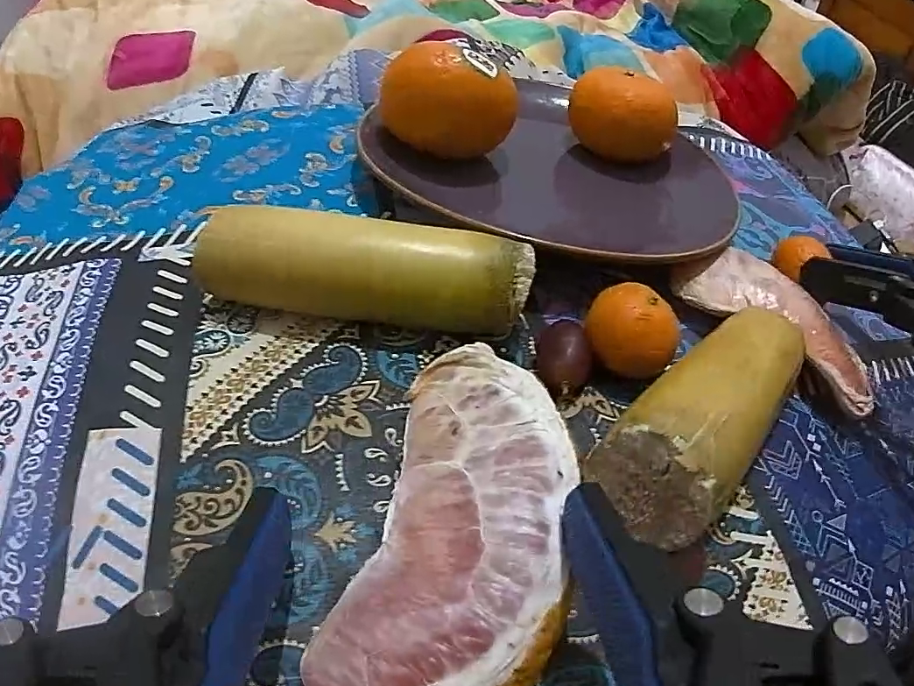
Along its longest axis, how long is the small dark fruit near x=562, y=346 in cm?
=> 2.6 centimeters
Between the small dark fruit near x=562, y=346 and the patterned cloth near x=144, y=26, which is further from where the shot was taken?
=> the patterned cloth
